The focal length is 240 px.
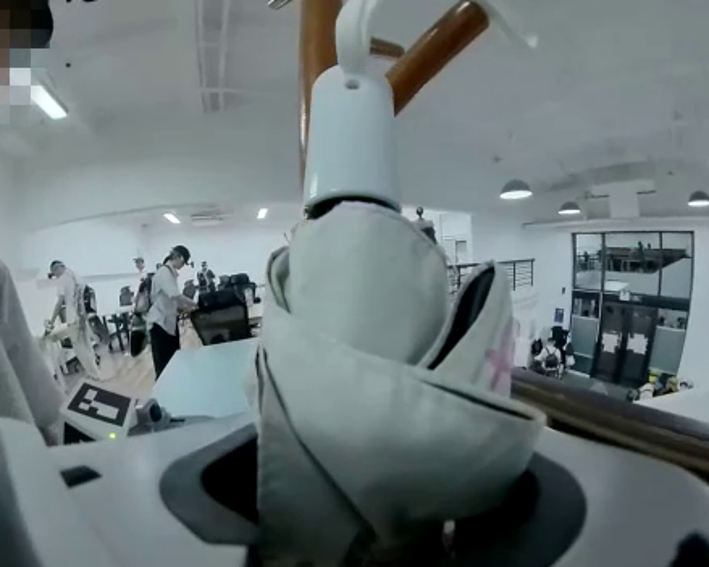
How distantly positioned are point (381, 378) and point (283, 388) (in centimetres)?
2.9

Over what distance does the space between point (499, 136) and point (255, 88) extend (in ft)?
11.65

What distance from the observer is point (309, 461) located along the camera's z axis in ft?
0.20

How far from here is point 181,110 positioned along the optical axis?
89.03 inches

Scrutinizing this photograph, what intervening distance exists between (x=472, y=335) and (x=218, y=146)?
3.77m

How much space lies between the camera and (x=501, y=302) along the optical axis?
0.256 ft

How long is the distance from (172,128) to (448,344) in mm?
3782

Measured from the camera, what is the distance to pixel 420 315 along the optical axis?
76 mm

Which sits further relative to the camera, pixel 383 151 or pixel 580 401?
pixel 580 401

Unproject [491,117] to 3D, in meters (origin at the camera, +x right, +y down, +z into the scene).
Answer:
(1.933, -2.401, 2.812)

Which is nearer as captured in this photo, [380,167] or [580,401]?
[380,167]

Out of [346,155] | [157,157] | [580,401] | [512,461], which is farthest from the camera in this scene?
[157,157]

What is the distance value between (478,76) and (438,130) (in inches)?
42.57

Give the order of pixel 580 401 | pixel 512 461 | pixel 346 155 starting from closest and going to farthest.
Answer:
pixel 512 461 → pixel 346 155 → pixel 580 401

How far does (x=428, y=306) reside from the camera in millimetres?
78

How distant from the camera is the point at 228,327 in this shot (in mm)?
2165

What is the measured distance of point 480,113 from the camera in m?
2.80

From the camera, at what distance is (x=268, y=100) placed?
2.57 metres

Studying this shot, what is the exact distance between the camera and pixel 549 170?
12.162 ft

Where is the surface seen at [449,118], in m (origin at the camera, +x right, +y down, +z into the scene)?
(1.349, -2.391, 3.000)

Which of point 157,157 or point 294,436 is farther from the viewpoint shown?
point 157,157

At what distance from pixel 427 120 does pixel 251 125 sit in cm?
243.1

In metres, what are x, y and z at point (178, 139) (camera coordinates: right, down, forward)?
(-2.245, -1.829, 2.487)
